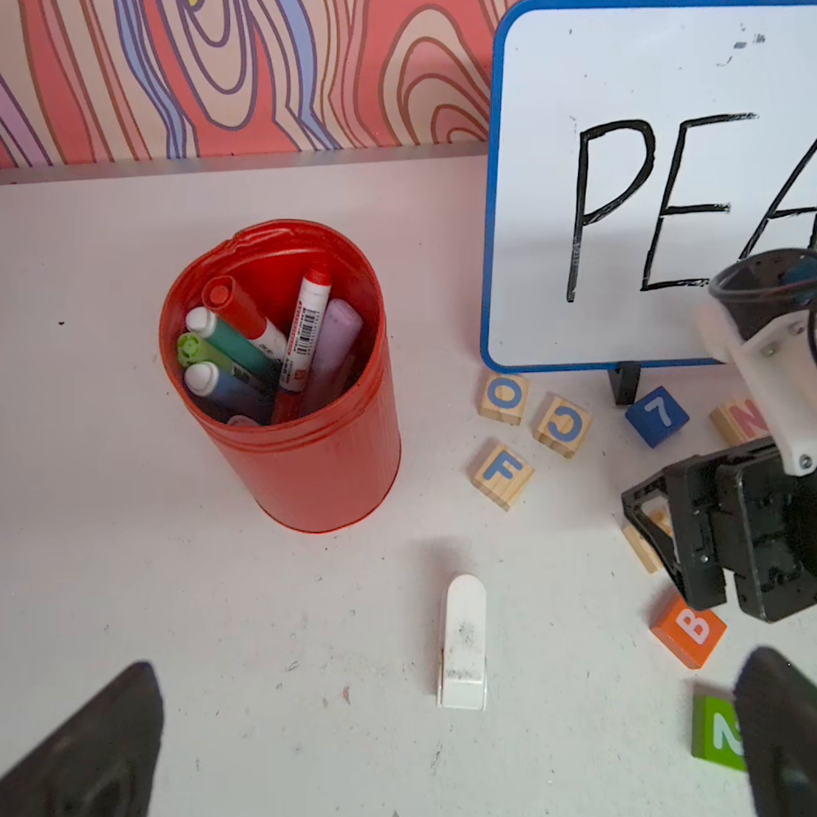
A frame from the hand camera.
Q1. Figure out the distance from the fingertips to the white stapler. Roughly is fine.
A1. It measures 0.22 meters.

